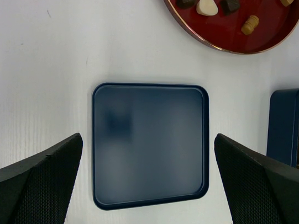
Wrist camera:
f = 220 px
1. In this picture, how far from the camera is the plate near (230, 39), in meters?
0.373 meters
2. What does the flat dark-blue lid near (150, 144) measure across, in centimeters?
18.9 centimeters
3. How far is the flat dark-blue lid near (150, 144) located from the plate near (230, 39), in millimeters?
226 millimeters
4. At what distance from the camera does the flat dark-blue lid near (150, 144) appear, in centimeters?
33.6 centimeters
